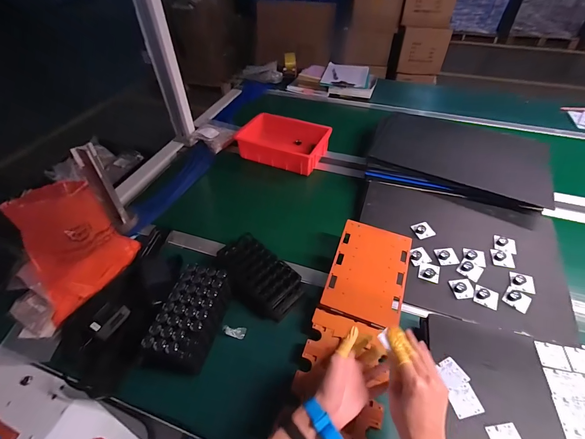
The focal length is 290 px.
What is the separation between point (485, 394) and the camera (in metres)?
0.49

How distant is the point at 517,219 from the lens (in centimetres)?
76.6

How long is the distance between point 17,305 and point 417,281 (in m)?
0.88

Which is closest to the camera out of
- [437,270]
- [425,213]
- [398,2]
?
[437,270]

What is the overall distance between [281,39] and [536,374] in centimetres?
266.2

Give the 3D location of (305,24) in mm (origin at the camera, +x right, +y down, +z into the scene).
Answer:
(104, -1565, 2352)

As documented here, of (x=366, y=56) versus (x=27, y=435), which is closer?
(x=27, y=435)

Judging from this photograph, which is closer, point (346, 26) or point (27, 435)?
point (27, 435)

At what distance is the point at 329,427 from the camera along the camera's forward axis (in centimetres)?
38.8

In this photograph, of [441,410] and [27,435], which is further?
[27,435]

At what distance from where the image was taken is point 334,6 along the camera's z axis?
7.248 feet

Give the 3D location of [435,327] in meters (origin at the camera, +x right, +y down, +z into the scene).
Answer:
(0.279, 0.211, 0.568)

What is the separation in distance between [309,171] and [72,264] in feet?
2.20

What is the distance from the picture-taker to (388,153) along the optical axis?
1.01 metres

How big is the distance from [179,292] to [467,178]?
872mm

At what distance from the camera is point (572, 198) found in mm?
1341

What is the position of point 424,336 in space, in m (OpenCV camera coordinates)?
(0.262, 0.233, 0.581)

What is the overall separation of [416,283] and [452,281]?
3.27 inches

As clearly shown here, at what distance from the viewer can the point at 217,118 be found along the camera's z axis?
1249mm

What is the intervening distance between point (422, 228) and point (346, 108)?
30.95 inches

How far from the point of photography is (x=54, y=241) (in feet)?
1.97

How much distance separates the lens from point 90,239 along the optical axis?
595 millimetres

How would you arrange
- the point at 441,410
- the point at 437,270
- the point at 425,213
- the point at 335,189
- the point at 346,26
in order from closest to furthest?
the point at 441,410 → the point at 437,270 → the point at 425,213 → the point at 335,189 → the point at 346,26
